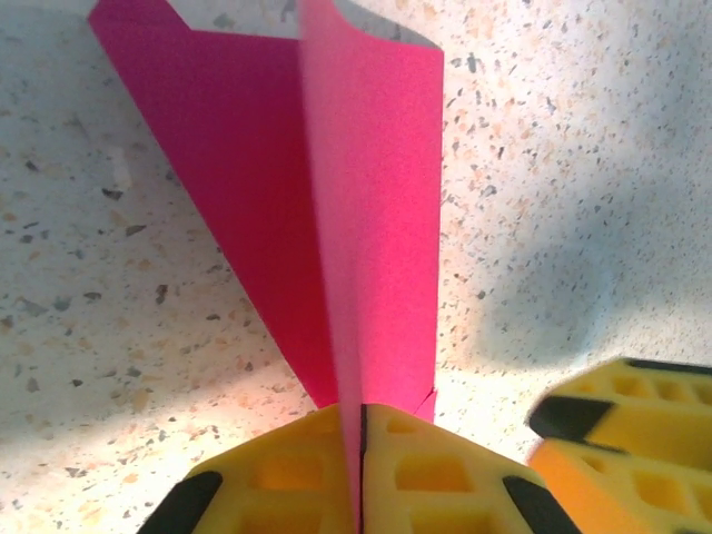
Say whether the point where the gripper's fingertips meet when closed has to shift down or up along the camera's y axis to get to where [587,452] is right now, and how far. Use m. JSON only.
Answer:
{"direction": "down", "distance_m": 0.017}

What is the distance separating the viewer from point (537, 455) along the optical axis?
0.421ft

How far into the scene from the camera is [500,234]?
0.479ft

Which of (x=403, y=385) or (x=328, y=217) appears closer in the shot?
(x=328, y=217)

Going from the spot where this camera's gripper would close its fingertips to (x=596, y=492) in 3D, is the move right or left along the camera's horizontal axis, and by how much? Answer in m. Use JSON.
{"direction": "right", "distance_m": 0.061}

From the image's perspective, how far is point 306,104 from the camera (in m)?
0.091

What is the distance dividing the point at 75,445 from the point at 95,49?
0.249ft

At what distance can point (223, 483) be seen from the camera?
6.0cm

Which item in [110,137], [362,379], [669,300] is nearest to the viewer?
[110,137]

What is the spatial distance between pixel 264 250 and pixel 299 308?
1.8 cm

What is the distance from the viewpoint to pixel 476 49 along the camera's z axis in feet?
0.379

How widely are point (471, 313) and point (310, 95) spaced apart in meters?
0.094

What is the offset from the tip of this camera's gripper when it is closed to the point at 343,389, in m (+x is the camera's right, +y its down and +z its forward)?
(-0.005, -0.001, 0.025)

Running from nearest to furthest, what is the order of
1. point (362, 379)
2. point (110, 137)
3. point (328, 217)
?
point (110, 137)
point (328, 217)
point (362, 379)

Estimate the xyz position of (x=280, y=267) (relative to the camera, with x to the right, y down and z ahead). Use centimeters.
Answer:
(-1.7, 0.0, 10.0)

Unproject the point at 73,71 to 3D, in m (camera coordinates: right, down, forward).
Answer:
(-0.046, -0.032, 0.069)

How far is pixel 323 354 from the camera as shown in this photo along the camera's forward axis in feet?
0.371

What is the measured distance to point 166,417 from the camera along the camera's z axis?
3.84 inches

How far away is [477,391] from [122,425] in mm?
125

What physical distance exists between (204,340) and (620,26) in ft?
0.554

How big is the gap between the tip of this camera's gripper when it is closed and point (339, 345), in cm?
2.6

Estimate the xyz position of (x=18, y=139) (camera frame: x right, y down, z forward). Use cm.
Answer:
(-5.4, -2.0, 6.8)

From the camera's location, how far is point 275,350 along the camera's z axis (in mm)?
109

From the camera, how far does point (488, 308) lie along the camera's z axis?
0.156m

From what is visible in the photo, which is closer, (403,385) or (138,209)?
(138,209)

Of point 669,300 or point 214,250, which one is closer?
point 214,250

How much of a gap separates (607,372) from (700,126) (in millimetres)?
148
